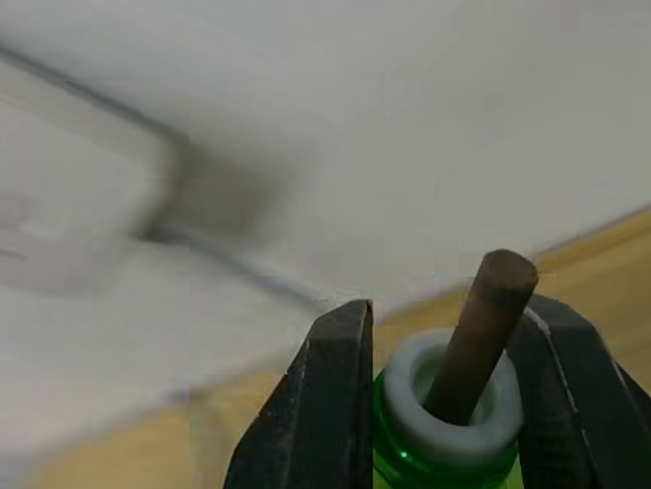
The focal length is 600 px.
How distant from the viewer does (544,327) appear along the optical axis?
0.249ft

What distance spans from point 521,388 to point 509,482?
0.013 metres

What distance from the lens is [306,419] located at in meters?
0.068

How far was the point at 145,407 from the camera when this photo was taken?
0.586m

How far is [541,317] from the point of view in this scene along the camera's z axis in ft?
0.257

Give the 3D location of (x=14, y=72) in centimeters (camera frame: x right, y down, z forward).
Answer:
(-11.1, -6.2, 22.3)

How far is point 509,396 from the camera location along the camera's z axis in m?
0.080

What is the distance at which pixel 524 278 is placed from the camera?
0.214 feet

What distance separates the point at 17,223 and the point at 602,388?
0.261m

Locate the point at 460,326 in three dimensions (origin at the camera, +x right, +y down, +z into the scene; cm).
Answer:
(1.7, 1.0, 7.3)

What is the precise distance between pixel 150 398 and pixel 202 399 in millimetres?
102

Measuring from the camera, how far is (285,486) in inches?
2.43

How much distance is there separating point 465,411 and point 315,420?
2.3cm

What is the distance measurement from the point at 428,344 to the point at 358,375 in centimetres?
1.9

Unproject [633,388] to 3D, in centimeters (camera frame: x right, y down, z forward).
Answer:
(3.7, 1.7, 6.7)

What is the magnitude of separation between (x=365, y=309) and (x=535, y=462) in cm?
3.2

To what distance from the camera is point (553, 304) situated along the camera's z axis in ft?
0.268

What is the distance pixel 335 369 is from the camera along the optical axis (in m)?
0.073
